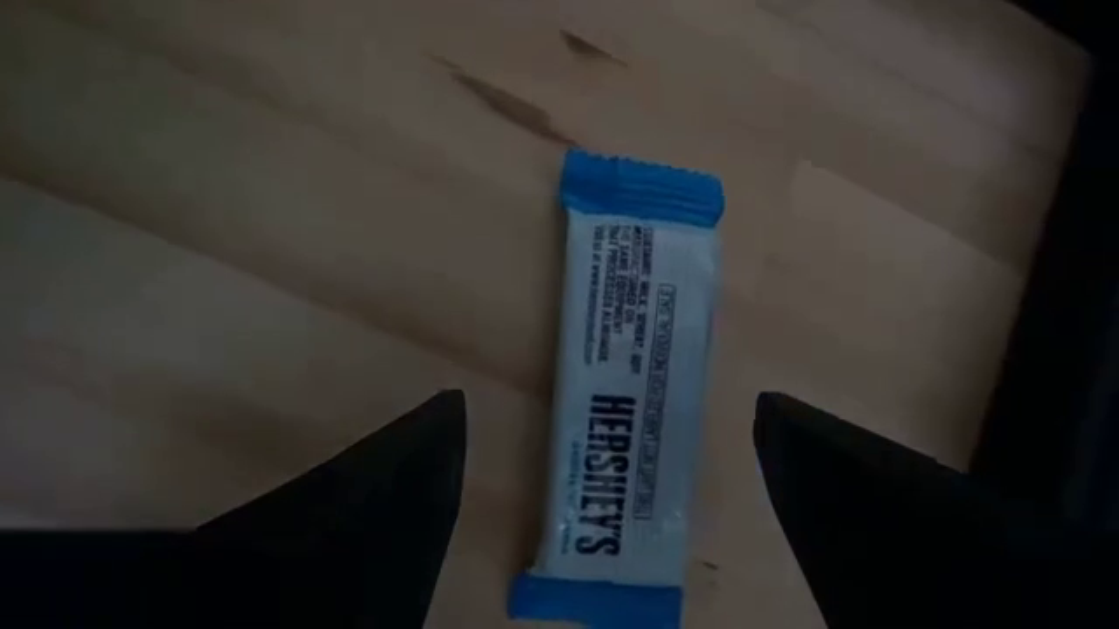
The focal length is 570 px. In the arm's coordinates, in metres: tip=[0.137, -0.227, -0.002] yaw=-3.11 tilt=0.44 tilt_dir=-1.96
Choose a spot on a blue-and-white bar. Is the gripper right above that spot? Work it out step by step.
Blue-and-white bar: at (632, 366)
Spot straight below the gripper: (618, 414)
Error right in the image ≈ 0.003 m
Error up in the image ≈ 0.009 m
Image right, in the arm's axes = (cos(yaw), sin(yaw)) = (cos(-3.11), sin(-3.11)) = (-1.000, -0.032)
Image up, in the arm's axes = (-sin(yaw), cos(yaw)) = (0.032, -1.000)
Move = error right × image right + error up × image up = 0.003 × (-1.000, -0.032) + 0.009 × (0.032, -1.000) = (-0.003, -0.009) m
New position = tip + move = (0.137, -0.227) + (-0.003, -0.009) = (0.134, -0.236) m
Distance to move = √((-0.003)² + (-0.009)²) = 0.009 m
Lined up (within 0.02 m)? 0.009 < 0.02, so yes
